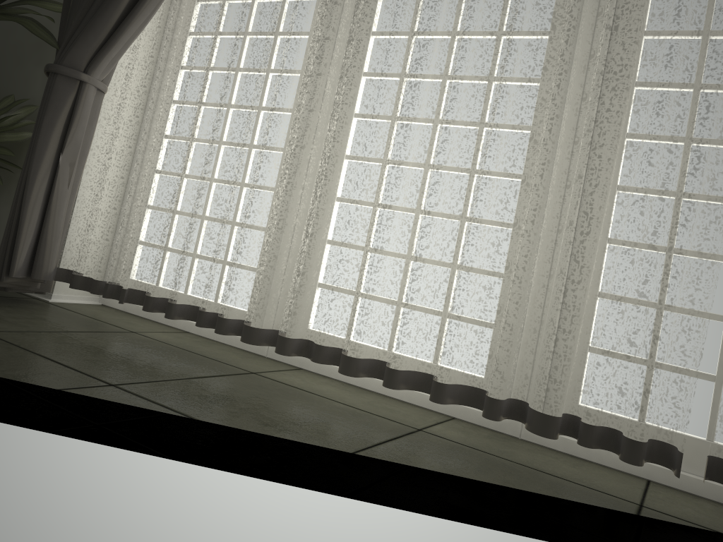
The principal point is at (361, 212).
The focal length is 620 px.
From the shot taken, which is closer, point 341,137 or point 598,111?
point 598,111

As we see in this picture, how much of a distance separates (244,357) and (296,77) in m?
1.05

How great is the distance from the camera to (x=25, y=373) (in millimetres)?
1521

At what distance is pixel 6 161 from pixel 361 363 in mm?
1943

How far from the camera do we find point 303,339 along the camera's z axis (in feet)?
6.65

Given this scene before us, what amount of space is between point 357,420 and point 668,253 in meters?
0.93

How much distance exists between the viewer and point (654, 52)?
1703 millimetres

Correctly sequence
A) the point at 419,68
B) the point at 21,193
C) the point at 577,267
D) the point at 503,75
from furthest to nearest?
the point at 21,193 > the point at 419,68 > the point at 503,75 > the point at 577,267

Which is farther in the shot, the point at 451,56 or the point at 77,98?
the point at 77,98

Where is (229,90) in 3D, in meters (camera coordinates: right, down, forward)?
(-0.49, -0.45, 2.30)

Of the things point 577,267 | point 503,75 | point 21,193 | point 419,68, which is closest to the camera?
point 577,267

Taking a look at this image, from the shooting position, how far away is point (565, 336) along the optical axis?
5.21 feet

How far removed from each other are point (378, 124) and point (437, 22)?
37cm

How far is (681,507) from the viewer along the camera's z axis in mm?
1554

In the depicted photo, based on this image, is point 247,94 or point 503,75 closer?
point 503,75

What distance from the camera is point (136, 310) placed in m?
2.79

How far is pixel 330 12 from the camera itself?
214 cm

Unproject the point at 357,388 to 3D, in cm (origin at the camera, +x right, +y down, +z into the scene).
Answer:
(-1, 62, 219)

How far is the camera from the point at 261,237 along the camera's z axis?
2.20 meters

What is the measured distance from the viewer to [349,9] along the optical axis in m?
2.18

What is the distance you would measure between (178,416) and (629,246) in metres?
1.31

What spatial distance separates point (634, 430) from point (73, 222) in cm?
227

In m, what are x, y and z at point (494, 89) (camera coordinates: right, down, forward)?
(0.41, -0.37, 1.90)
